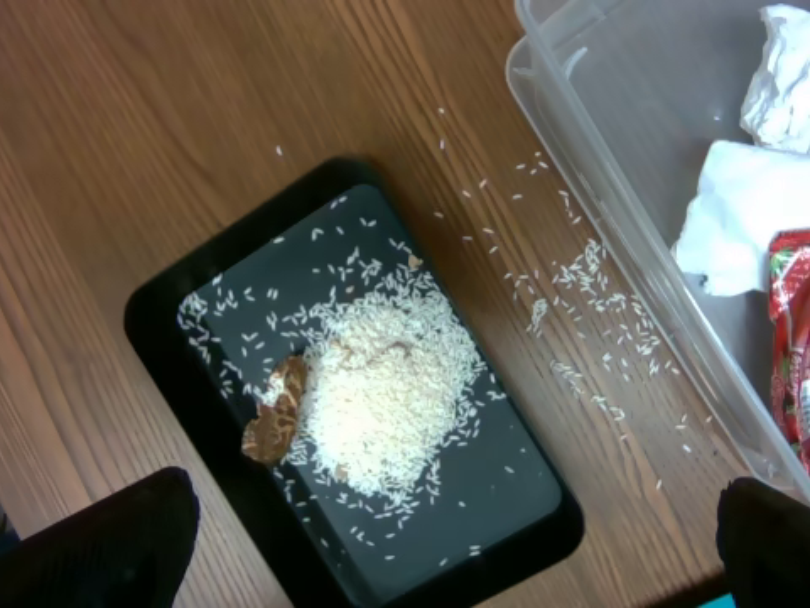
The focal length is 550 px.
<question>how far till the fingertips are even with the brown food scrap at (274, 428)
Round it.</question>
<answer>Roughly 21 centimeters ahead of the tips.</answer>
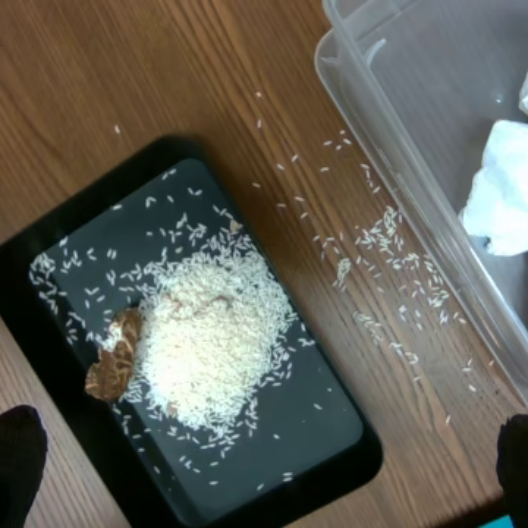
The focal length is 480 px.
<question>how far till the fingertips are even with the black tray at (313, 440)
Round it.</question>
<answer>Roughly 19 centimeters ahead of the tips.</answer>
